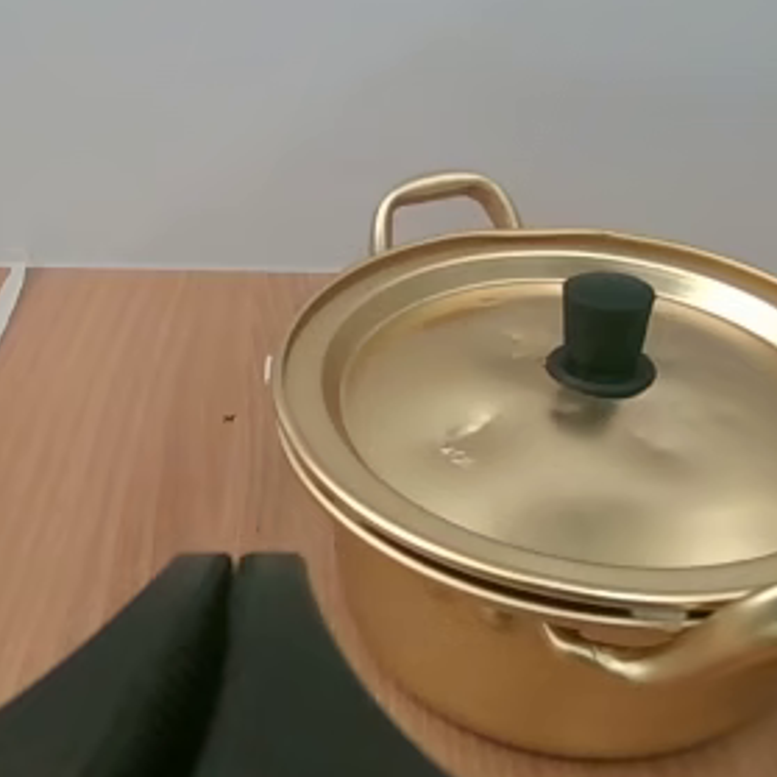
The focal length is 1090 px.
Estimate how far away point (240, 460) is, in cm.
38.0
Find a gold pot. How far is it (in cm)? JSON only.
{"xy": [616, 611], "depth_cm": 21.9}
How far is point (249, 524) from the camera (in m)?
0.350
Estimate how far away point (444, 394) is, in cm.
28.6
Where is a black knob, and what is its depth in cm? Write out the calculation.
Position in the image: (602, 338)
Endpoints: (601, 271), (601, 399)
Size in pixels = 399 - 271 = 128 px
Actual size: about 3.3 cm
Depth = focal length * actual size / size in pixels = 1090 * 3.3 / 128 = 28.1 cm
